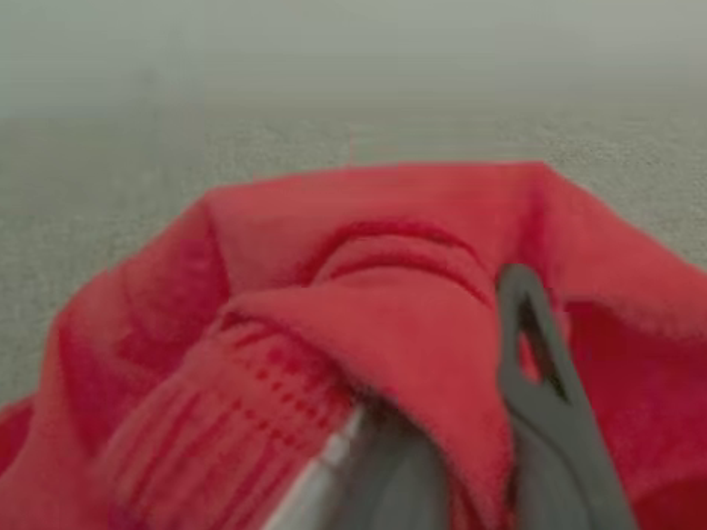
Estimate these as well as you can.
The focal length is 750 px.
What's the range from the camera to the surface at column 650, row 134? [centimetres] 29.0
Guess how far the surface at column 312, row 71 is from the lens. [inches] 15.9
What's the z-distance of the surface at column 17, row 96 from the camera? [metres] 0.397
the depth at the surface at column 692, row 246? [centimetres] 23.3
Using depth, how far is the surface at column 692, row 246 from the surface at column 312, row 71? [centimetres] 24.0
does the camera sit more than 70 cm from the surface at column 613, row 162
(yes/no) No.
